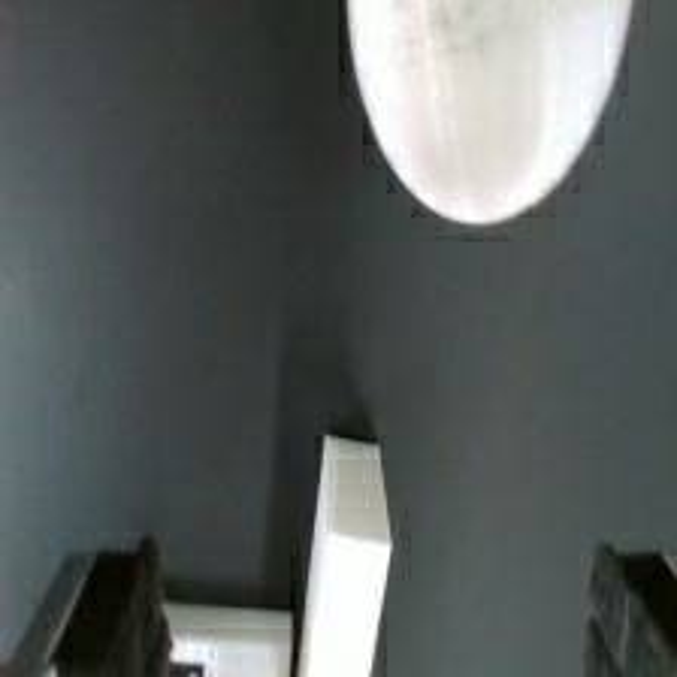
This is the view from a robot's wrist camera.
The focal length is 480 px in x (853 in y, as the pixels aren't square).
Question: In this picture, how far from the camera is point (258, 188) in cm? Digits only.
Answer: 15

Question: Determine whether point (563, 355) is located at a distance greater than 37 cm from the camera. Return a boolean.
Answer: False

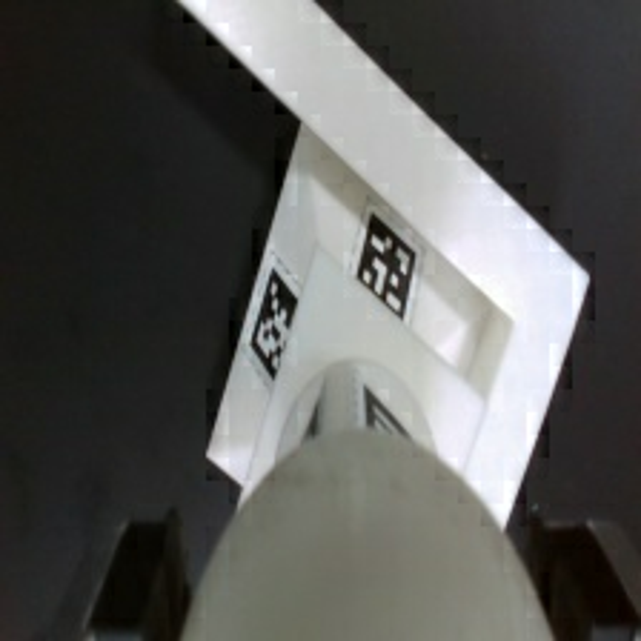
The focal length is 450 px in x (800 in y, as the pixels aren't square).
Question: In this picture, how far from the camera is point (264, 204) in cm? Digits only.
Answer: 19

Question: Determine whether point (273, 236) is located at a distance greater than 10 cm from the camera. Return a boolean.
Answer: True

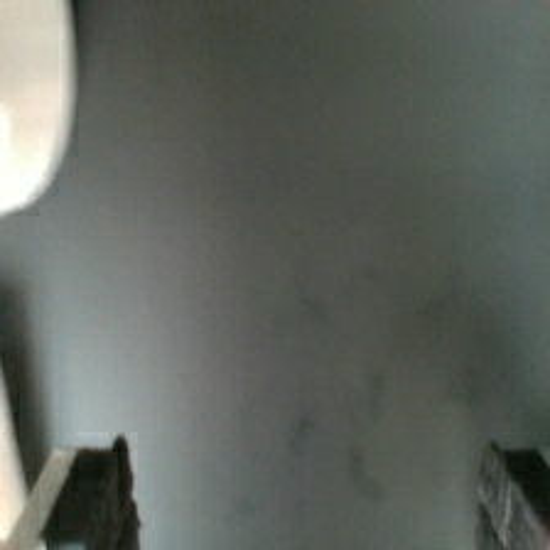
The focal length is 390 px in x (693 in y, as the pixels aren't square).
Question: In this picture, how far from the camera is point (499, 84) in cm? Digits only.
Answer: 17

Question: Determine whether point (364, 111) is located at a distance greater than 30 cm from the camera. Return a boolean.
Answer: False

